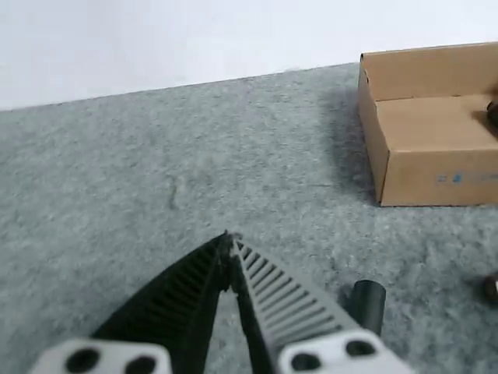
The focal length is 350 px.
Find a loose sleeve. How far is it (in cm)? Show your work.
Location: (367, 305)
Edge pixels: (349, 304), (383, 309)
Apparent size = √((383 − 349)² + (309 − 304)²) = 34 px
Physical size ≈ 1.8 cm
Distance from the camera = focal length × physical size / apparent size = 350 × 1.8 / 34 = 18.5 cm
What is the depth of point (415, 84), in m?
0.337
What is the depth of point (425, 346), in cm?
18.2
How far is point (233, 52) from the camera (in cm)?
42.2
